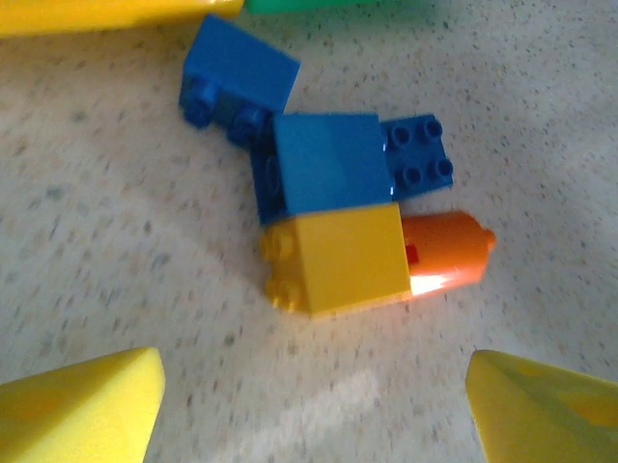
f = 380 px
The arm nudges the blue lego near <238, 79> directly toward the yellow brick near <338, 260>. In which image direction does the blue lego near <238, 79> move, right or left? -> right
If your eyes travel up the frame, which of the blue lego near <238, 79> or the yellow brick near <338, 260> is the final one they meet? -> the blue lego
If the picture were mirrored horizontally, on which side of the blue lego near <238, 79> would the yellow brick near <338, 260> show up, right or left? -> left
